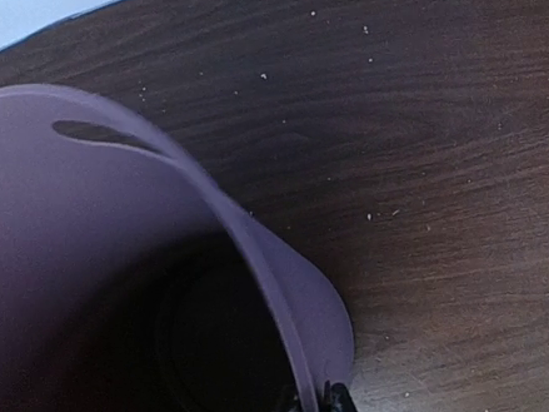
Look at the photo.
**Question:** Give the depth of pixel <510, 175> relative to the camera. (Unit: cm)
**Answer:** about 34.0 cm

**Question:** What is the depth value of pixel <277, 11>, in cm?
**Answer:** about 41.9 cm

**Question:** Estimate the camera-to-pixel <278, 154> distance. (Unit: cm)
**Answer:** about 39.3 cm

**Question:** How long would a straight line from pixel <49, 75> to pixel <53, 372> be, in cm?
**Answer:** about 42.8 cm

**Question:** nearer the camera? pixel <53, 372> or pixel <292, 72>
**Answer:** pixel <53, 372>

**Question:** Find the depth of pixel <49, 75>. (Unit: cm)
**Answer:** about 48.3 cm

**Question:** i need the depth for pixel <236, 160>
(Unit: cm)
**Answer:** about 40.2 cm

